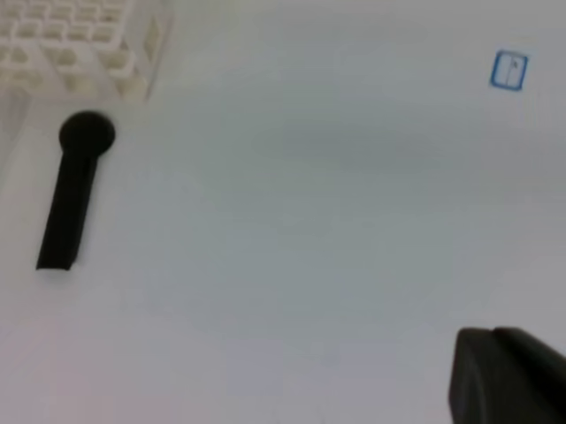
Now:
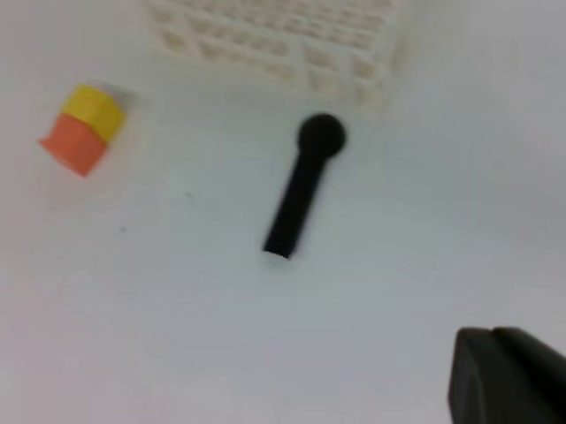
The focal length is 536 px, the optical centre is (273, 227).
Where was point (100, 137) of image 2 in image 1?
out of view
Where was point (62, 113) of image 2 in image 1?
out of view
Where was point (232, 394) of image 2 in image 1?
out of view
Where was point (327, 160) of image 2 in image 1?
[100, 157]
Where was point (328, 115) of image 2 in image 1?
[90, 112]
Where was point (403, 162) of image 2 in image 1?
[181, 143]
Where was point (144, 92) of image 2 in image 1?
out of view
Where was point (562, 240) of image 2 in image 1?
[339, 184]
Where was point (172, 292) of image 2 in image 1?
out of view
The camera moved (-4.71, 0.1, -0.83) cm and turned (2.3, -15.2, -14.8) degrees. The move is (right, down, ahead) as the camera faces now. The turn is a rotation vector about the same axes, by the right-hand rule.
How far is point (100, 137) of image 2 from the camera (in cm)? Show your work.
In image 1: out of view, so can't triangulate
Depth by eye ≈ 44.9 cm
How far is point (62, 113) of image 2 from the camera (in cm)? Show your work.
In image 1: out of view, so can't triangulate
Depth by eye ≈ 43.7 cm
